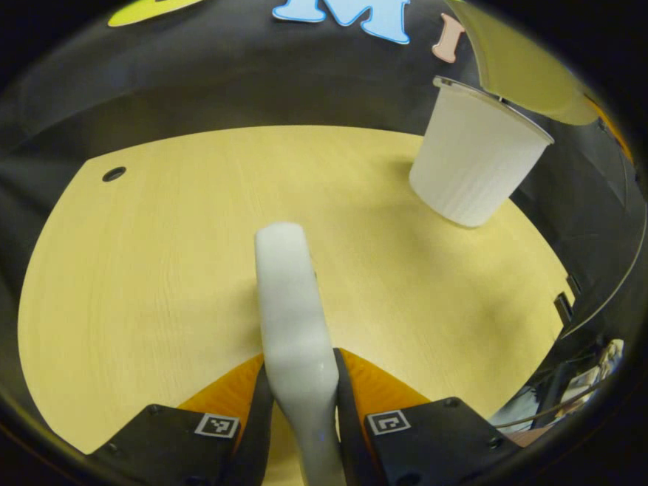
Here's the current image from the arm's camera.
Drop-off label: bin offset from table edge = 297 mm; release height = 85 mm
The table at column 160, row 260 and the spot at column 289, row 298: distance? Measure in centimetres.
Best guess: 23.3 cm.
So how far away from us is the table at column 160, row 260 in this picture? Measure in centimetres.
About 25.6 cm from the camera.
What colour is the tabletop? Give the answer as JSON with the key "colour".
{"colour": "light yellow"}
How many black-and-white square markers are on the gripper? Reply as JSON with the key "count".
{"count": 2}
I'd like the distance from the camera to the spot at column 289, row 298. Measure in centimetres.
Somewhere near 12.7 cm.
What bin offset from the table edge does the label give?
The label gives a bin offset of 297 mm from the table edge.
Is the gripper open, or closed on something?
Closed on an object
